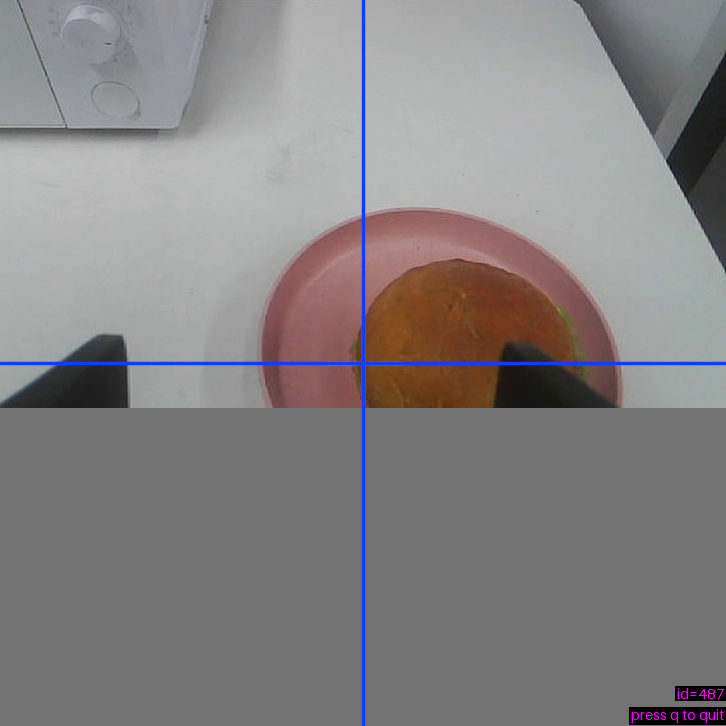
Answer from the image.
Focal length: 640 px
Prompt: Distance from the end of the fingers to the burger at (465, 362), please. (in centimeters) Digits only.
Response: 18.1

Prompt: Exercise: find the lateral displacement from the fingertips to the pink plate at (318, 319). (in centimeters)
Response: 0.6 to the right

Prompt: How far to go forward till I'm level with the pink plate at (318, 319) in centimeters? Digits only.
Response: 25.5

